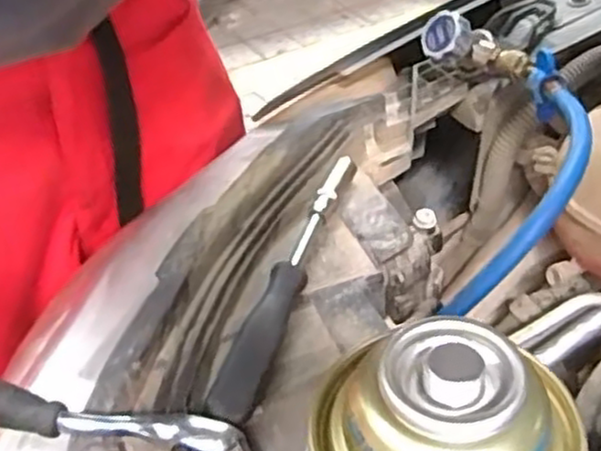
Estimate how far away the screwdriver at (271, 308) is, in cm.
39.8
